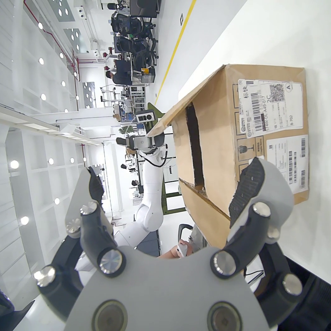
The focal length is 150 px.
Distance from camera to point (151, 79) minus distance to point (206, 18): what is it? No need to be exact.
2.7 metres.
What is the distance between the camera and the box @ (260, 125)? No need to be exact.
0.2 metres.
is point (38, 124) closer than 10 metres to the camera
Yes.
